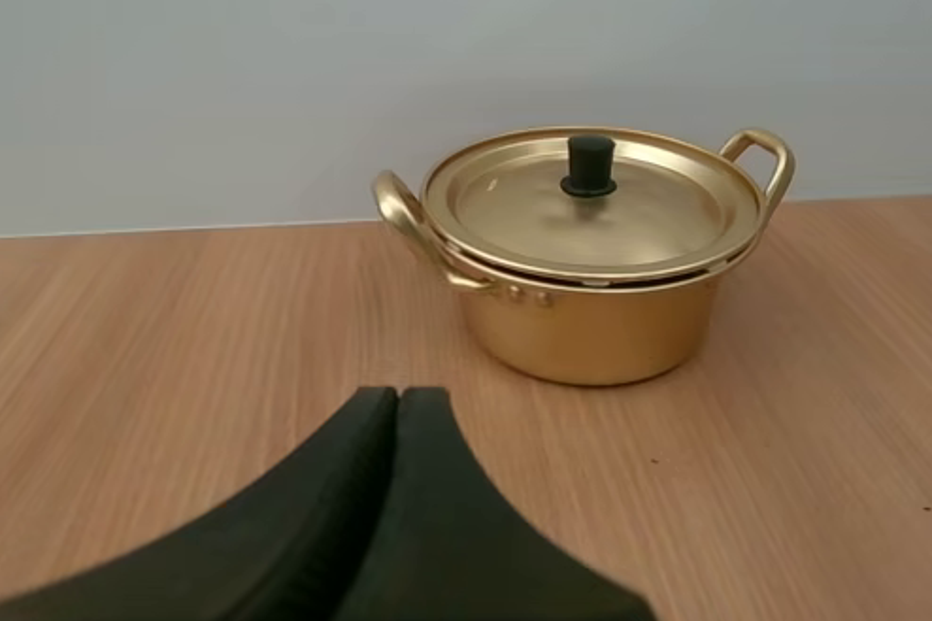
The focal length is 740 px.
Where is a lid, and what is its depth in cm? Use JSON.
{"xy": [583, 206], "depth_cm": 35.5}
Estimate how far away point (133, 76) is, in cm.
44.9
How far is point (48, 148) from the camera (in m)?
0.47
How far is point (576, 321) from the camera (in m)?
0.32
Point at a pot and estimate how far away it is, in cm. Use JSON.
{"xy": [587, 244], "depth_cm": 32.8}
